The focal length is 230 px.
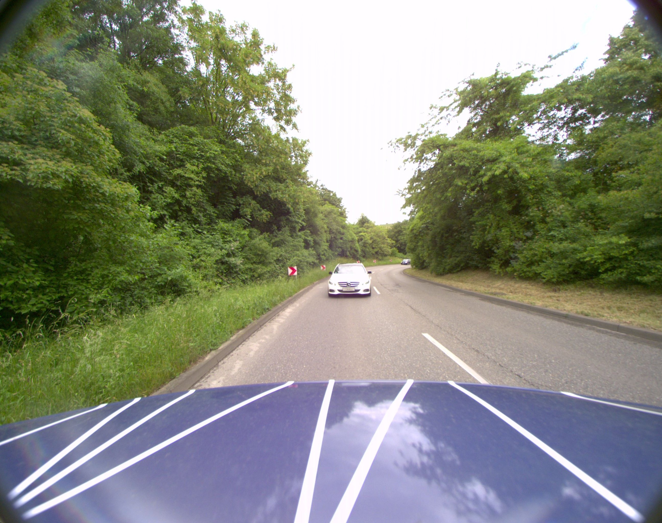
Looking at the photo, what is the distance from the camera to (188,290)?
733 centimetres

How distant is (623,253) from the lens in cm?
591

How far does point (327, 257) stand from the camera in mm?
32538

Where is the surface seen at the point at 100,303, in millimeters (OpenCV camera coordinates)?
(-4268, 724, 4282)

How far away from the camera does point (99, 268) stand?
14.8 ft

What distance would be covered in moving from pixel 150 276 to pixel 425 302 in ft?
30.0

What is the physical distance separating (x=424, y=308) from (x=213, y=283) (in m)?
7.53

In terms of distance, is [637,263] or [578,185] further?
[578,185]

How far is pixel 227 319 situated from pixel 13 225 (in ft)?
10.9

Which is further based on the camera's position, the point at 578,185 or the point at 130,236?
the point at 578,185

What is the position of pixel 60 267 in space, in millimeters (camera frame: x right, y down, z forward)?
(-5325, 59, 4553)

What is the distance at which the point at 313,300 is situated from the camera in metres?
10.0

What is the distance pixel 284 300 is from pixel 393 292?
600cm

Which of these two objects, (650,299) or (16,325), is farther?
(650,299)

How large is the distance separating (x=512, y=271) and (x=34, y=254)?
45.0 feet

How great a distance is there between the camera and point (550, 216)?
361 inches

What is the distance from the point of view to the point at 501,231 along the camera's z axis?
34.5 feet

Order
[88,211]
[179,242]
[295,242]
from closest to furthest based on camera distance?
[88,211] → [179,242] → [295,242]

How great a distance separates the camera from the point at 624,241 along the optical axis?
6.28 meters

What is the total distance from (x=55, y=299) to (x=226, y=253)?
19.8ft

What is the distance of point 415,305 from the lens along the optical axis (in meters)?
8.38

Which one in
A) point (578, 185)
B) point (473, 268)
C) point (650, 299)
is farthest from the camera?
point (473, 268)

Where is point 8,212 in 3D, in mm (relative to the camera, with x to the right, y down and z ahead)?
(-4189, -668, 3006)
